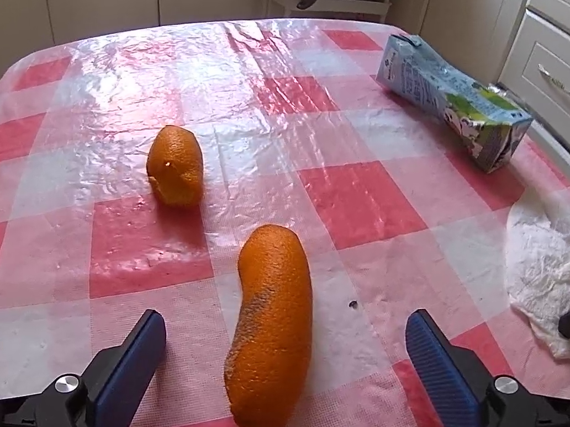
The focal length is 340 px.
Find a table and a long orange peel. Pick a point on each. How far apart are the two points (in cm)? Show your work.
Table: pixel (120, 262), depth: about 13.7 cm
Long orange peel: pixel (272, 334), depth: about 9.7 cm
Difference in the image plane: about 7.0 cm
Depth difference = 13.7 - 9.7 = 4.0 cm
Total distance = sqrt(difference in the image plane^2 + depth difference^2) = sqrt(7.0^2 + 4.0^2) = 8.1 cm
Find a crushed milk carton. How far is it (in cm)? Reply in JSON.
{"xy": [454, 99], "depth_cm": 20.4}
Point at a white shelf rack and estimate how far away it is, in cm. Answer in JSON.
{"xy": [349, 5], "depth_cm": 84.8}
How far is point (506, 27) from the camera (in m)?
0.59
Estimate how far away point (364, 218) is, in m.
0.17
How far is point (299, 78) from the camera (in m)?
0.26
